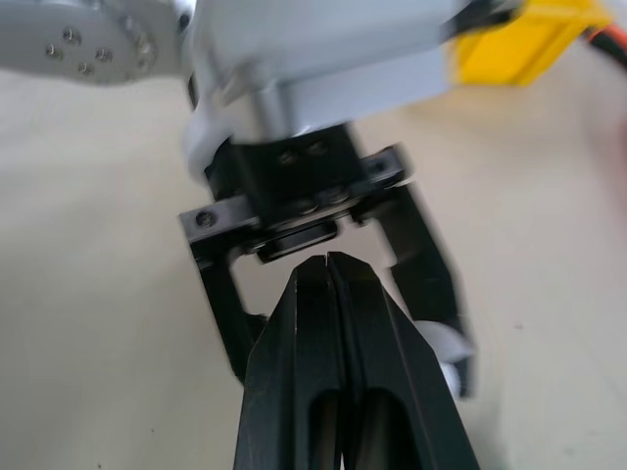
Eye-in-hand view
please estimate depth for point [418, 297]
I'd estimate 14.5 centimeters.
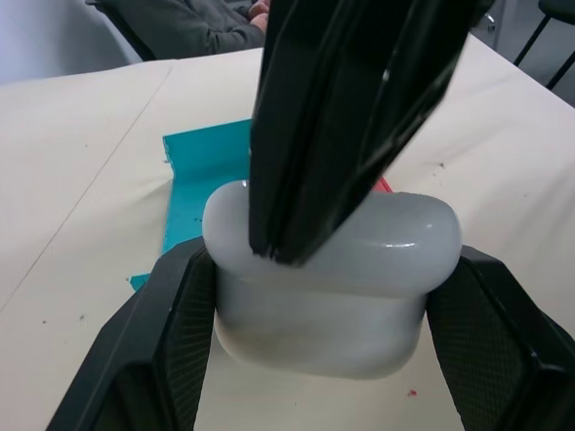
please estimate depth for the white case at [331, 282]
I'd estimate 7.3 centimeters.
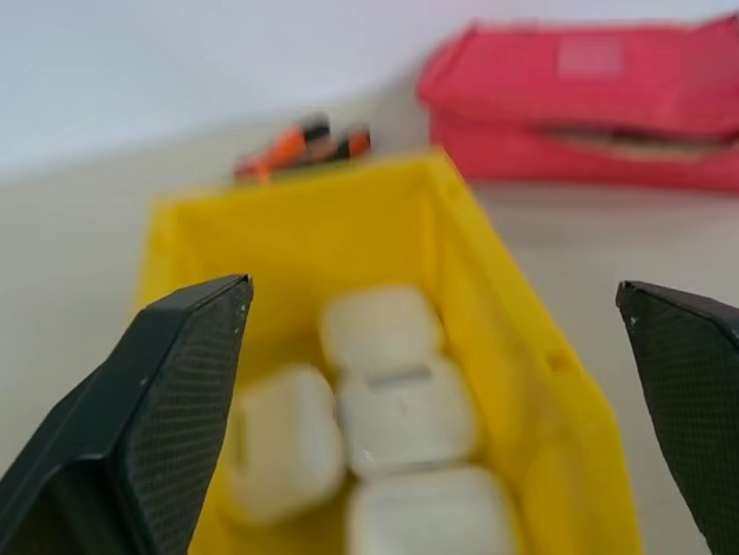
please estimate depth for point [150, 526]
I'd estimate 6.3 centimeters.
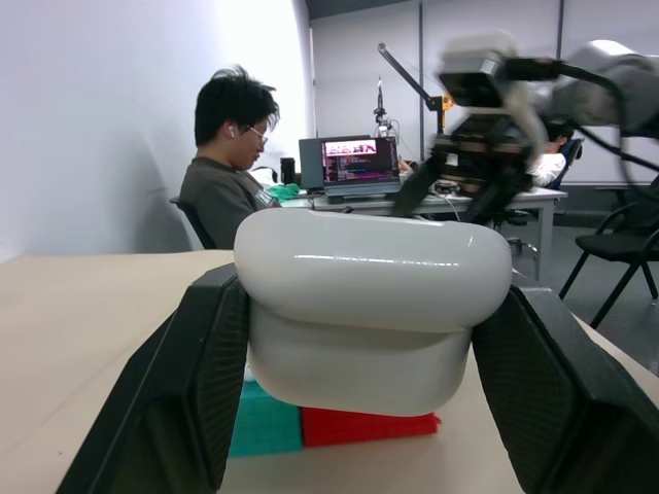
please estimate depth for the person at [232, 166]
I'd estimate 110.1 centimeters.
